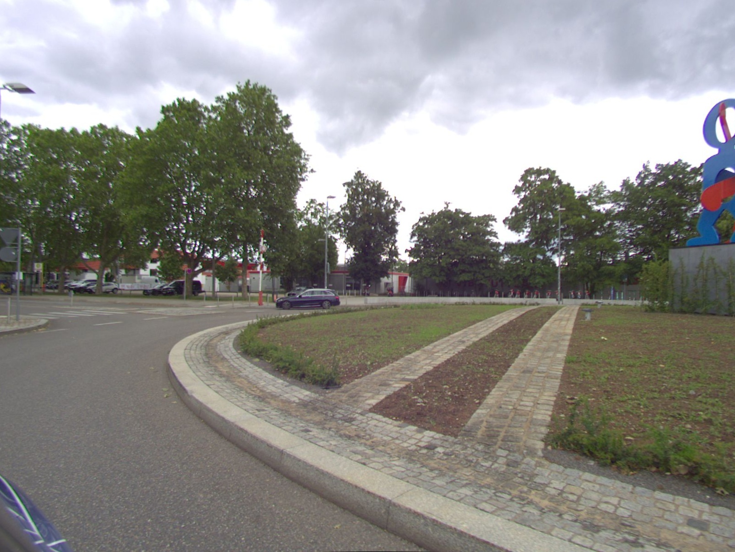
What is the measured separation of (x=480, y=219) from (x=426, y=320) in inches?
1689

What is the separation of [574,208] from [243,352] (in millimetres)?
46762

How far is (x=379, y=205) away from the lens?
61629mm

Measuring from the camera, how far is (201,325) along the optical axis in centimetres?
2151

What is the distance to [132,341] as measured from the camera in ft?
47.7

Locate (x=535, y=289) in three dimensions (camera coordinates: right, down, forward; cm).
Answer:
(2072, 160, 5572)

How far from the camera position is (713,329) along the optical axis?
11.1 m

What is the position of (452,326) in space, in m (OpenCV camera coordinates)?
(2.50, 1.45, 13.40)

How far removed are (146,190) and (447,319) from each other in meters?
40.4

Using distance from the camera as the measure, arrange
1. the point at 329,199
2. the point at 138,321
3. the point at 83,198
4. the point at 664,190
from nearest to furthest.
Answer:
the point at 138,321, the point at 329,199, the point at 664,190, the point at 83,198

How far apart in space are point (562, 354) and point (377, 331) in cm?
551

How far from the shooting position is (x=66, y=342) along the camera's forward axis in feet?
48.6

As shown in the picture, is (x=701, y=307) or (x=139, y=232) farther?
(x=139, y=232)

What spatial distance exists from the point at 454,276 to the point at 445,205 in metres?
8.80

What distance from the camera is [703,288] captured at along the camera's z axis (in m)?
15.5

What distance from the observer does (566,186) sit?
5435 centimetres

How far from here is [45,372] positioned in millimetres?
9104

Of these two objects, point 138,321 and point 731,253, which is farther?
point 138,321

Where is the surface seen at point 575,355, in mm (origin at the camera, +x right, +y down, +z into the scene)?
(3680, 1365, 7983)

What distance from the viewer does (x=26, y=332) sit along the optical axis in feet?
56.5

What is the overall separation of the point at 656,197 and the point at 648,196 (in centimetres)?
131

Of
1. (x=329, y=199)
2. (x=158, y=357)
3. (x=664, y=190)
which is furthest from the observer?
(x=664, y=190)

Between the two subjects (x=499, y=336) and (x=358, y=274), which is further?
(x=358, y=274)
